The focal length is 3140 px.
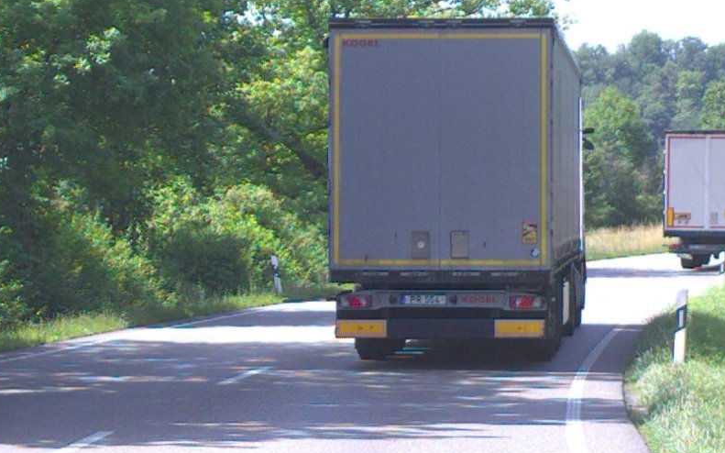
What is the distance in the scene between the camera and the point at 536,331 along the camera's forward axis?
114 feet

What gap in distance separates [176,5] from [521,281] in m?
18.8

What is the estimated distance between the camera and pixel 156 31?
5557 cm

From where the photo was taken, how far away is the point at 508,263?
34.6m

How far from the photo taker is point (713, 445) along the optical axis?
72.4 feet

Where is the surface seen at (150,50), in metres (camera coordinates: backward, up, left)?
(-52.53, 2.91, 3.54)

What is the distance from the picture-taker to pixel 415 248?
34725 mm

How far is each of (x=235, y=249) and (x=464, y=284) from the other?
32.0 meters

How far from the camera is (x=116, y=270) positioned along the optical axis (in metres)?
59.4

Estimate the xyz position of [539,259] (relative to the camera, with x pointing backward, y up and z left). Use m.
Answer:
(-34.71, -0.36, -1.95)

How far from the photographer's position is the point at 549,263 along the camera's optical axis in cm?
3460

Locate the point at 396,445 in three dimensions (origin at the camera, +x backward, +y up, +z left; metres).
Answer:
(-23.08, -1.60, -0.25)

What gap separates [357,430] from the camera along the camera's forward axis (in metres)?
24.7

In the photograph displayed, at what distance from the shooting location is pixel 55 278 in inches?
2094

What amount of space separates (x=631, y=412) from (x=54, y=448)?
265 inches
